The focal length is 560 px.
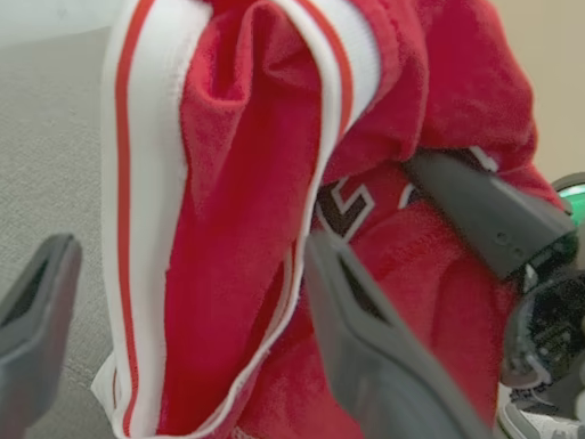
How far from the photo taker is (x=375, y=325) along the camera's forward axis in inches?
3.43

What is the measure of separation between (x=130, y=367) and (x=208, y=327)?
1.08 inches

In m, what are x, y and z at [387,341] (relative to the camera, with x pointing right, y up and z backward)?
(0.013, -0.017, -0.084)

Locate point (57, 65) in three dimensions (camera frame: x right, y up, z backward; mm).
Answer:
(-276, 183, -616)

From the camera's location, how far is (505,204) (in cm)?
18.6

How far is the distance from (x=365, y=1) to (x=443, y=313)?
10.4cm

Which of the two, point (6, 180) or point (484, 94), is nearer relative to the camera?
point (484, 94)

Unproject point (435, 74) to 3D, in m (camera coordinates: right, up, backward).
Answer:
(0.040, 0.042, -0.169)

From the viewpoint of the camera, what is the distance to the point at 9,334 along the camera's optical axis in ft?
0.252

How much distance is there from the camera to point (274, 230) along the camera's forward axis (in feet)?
0.472

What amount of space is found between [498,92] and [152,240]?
10.9cm

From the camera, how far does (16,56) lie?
0.622 m

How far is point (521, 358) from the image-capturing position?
0.187m

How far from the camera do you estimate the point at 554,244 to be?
0.185 m

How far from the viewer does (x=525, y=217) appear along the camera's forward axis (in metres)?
0.185

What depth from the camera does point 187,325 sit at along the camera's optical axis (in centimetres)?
15.9

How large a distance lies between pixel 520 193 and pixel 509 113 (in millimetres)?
27

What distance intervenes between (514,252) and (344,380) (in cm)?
11.4

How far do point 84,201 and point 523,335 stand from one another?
328 mm
